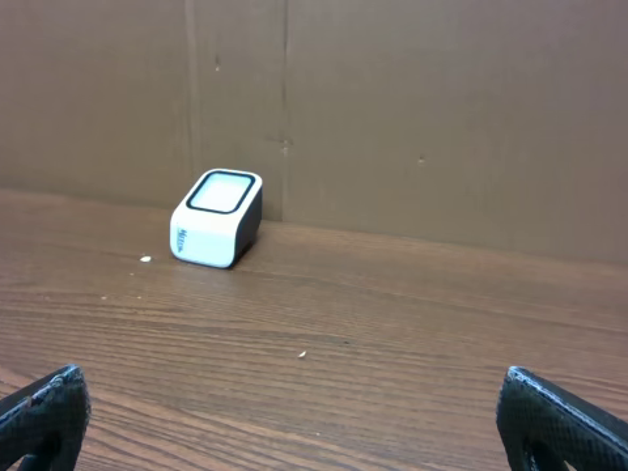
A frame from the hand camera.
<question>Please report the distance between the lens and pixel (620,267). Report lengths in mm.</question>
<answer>578 mm</answer>
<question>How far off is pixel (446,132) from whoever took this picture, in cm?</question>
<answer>56.9 cm</answer>
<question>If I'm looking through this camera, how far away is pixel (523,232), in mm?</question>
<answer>599 mm</answer>
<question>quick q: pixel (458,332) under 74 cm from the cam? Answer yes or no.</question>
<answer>Yes</answer>
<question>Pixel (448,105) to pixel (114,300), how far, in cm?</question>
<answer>46.8 cm</answer>
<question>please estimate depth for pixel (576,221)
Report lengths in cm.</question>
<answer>57.9 cm</answer>
